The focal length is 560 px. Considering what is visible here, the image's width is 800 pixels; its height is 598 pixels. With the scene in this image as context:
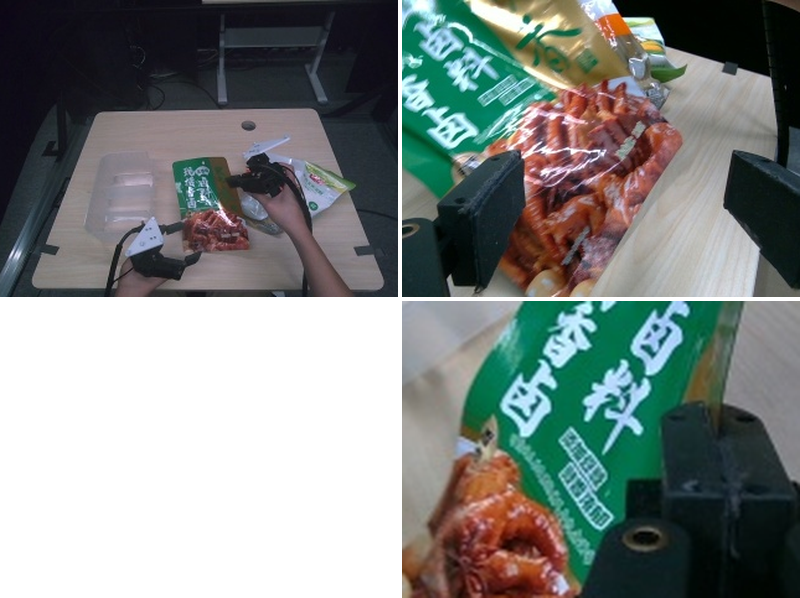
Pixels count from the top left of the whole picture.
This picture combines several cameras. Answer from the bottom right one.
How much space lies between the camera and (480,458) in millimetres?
213

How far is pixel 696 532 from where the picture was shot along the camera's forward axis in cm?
7.7

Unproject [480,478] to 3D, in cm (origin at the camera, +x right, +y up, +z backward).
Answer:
(-4.3, -1.0, -21.0)

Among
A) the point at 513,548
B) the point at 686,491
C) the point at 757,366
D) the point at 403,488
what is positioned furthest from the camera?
the point at 403,488

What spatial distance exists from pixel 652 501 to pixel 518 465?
0.117 m

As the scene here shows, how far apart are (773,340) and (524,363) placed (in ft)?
0.438

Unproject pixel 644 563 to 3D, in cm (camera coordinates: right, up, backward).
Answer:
(0.5, -1.3, -6.7)

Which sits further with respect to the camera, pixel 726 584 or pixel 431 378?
pixel 431 378

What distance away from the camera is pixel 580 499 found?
0.577 ft

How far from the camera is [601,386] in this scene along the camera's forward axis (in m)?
0.176

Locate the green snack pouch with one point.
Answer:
(621, 340)

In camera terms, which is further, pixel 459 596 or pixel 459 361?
pixel 459 361

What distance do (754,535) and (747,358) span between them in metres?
0.208

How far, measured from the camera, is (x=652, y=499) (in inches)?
3.54

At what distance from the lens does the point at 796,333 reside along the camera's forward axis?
0.268m

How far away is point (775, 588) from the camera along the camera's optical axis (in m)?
0.076

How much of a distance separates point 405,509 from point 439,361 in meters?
0.085

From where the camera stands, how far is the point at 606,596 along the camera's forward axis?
0.202 feet
